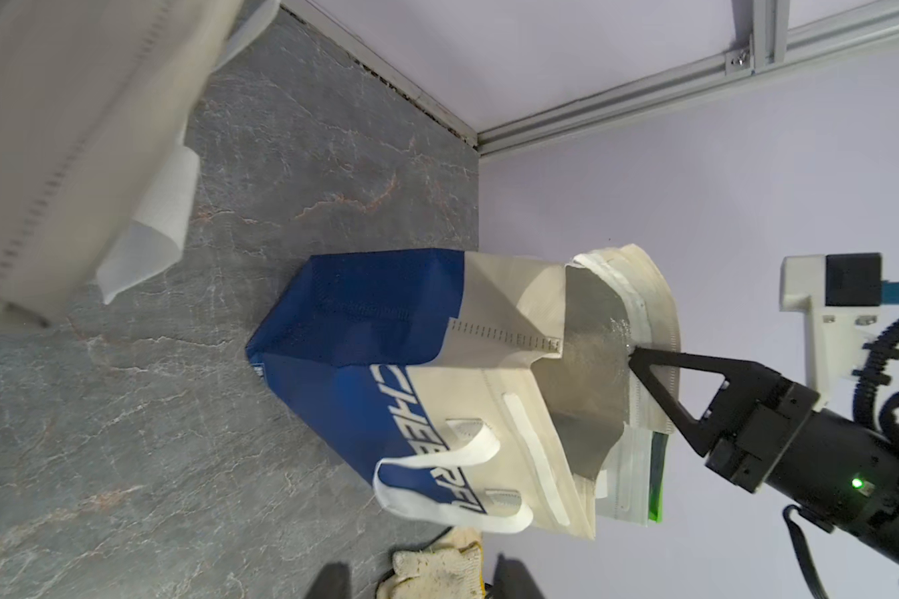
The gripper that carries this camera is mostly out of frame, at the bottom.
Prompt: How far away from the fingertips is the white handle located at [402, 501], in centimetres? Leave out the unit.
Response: 22.4

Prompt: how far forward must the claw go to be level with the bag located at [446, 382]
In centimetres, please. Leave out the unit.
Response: 15.5

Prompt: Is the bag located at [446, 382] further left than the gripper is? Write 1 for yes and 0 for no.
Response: 0

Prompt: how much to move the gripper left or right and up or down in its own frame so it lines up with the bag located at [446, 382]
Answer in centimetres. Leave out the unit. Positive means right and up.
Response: [1.9, -5.1]

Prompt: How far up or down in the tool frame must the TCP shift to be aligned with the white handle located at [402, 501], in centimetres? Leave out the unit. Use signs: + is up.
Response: -15.0

